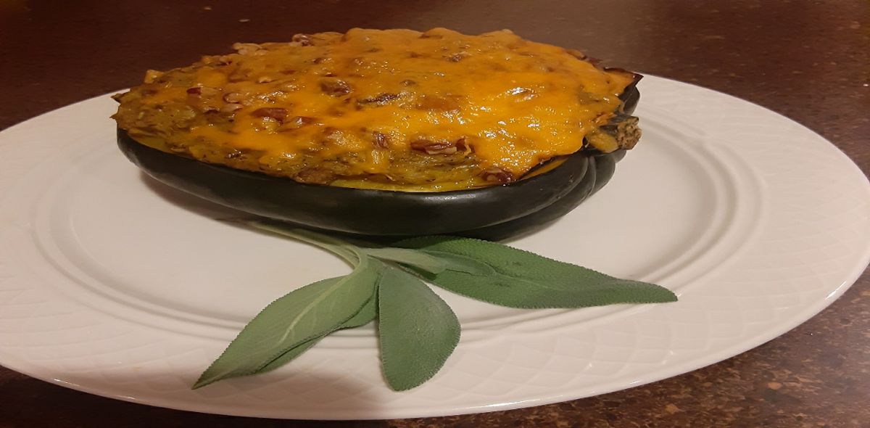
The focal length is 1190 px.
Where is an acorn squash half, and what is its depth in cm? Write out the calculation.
Pixel: (391, 206)
Edges: (122, 149), (591, 193)
Size in the image = √((591 - 122)² + (193 - 149)²) = 471 px
Physical size ≈ 12.8 cm
Distance = focal length × physical size / size in the image = 1190 × 12.8 / 471 = 32.3 cm
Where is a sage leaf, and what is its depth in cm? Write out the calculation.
Pixel: (530, 278)
Edges: (394, 244), (673, 299)
Size in the image = √((673 - 394)² + (299 - 244)²) = 284 px
Physical size ≈ 7.3 cm
Distance = focal length × physical size / size in the image = 1190 × 7.3 / 284 = 30.6 cm
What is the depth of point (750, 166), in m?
0.366
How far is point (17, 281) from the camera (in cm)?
30.9
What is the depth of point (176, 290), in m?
0.317
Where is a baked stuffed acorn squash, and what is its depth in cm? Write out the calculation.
Pixel: (387, 129)
Edges: (122, 129), (639, 133)
Size in the image = √((639 - 122)² + (133 - 129)²) = 517 px
Physical size ≈ 14.1 cm
Distance = focal length × physical size / size in the image = 1190 × 14.1 / 517 = 32.5 cm
